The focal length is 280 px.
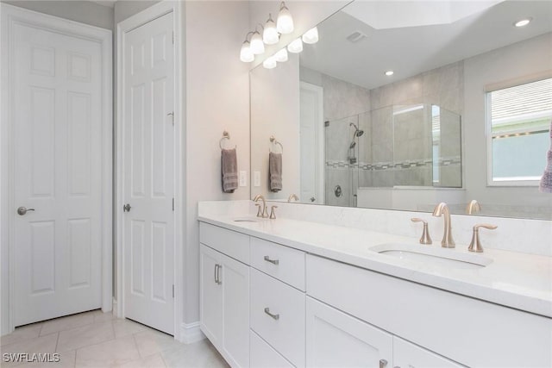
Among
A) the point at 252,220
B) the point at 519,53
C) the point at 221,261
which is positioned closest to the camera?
the point at 519,53

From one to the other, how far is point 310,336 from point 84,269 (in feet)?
7.54

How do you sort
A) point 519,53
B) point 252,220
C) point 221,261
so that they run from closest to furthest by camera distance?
point 519,53, point 221,261, point 252,220

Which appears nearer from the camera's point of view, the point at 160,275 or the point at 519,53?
the point at 519,53

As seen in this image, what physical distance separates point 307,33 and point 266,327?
172cm

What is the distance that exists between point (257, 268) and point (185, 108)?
4.15 ft

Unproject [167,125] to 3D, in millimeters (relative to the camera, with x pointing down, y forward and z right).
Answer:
(-435, 2109, -802)

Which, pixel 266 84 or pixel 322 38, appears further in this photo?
pixel 266 84

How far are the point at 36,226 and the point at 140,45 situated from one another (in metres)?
1.67

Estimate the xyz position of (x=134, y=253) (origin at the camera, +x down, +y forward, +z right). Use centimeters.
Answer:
(57, 230, -115)

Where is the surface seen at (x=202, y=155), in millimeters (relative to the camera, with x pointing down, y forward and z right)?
(-204, 2045, -530)

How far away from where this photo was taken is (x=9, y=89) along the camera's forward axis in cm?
216

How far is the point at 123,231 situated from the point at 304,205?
5.11ft

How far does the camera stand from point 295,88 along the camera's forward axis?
2.00m

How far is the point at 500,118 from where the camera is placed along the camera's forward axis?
102 centimetres

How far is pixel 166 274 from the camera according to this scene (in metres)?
2.10

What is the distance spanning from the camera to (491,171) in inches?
40.4

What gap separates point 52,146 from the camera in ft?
7.68

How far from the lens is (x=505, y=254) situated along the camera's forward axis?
0.91 meters

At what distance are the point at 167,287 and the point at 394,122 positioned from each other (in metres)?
1.87

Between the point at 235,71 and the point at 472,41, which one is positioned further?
the point at 235,71

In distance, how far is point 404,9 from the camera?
51.8 inches

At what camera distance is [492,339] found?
1.91 ft
